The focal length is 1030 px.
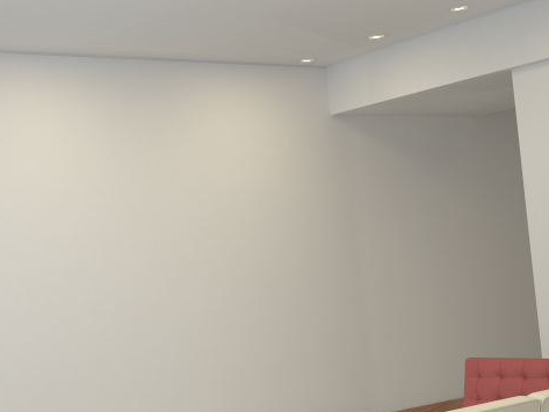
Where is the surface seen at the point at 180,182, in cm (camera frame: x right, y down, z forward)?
(-75, -18, 810)

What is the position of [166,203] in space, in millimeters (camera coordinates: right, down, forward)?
(-846, -18, 8002)

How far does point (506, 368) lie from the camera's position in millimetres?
6252

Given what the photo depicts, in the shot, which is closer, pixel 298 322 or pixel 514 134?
pixel 298 322

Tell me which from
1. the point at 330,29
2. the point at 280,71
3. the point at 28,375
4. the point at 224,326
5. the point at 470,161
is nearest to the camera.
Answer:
the point at 28,375

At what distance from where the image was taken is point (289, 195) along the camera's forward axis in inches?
345

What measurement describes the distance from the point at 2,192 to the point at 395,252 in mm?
3809

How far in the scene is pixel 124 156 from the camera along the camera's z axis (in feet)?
25.6

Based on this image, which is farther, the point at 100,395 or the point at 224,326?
the point at 224,326

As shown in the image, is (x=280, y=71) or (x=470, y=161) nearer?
(x=280, y=71)

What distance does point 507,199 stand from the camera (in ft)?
34.3

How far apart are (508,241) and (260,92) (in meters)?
3.27

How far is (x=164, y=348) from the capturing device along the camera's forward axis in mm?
7856

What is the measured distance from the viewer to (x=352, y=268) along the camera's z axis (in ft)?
29.9

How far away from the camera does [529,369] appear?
6.14 metres

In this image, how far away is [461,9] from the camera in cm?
744

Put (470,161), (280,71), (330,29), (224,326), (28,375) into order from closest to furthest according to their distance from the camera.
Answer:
(28,375), (330,29), (224,326), (280,71), (470,161)

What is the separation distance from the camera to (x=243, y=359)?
8295 millimetres

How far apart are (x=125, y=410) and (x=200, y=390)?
672 mm

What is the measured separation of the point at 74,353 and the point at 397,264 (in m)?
3.33

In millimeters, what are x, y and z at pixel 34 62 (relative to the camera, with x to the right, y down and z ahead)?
(-1758, -1054, 7425)

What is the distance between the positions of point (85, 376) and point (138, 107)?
82.7 inches

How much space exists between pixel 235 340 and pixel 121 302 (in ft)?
3.56
